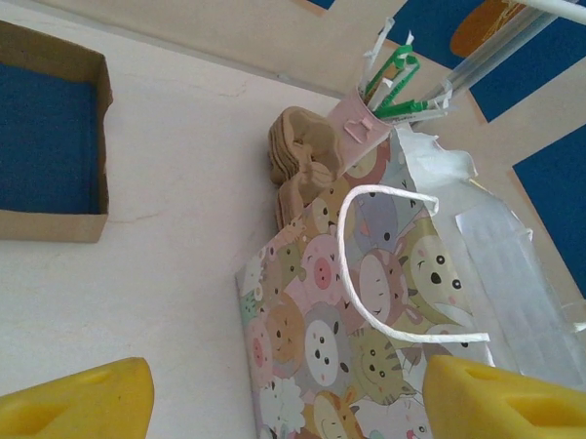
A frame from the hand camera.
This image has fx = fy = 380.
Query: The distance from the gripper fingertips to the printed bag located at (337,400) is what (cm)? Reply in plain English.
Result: The distance separating the printed bag from the fingertips is 21.6 cm.
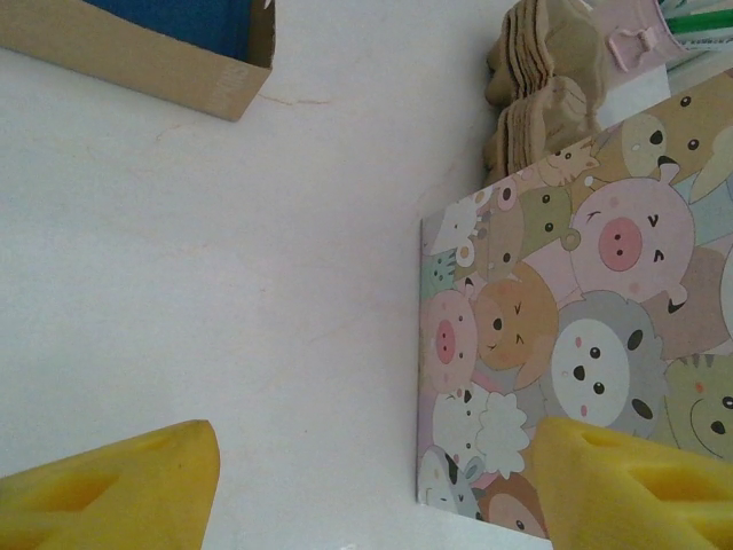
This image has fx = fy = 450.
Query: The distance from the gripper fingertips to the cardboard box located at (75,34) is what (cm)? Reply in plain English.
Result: The distance separating the cardboard box located at (75,34) from the fingertips is 23.0 cm.
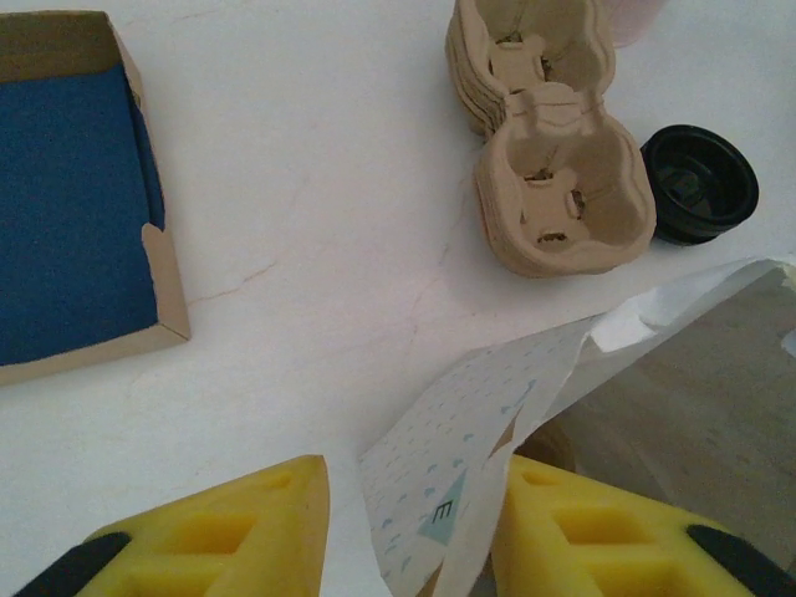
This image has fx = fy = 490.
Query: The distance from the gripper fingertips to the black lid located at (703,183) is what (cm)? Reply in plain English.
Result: The distance separating the black lid located at (703,183) from the fingertips is 39.2 cm.
